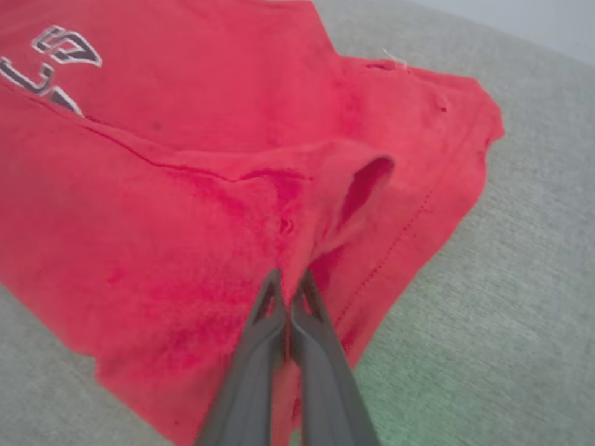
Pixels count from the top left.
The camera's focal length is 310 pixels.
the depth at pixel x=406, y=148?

~15.0 centimeters

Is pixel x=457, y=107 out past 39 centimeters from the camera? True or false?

False

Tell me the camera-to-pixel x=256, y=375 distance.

~6.2 centimeters

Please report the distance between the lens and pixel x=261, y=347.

~6.8 centimeters

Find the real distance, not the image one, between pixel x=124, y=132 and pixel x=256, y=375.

~14.7 centimeters

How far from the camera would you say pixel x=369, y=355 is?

~12.8 centimeters

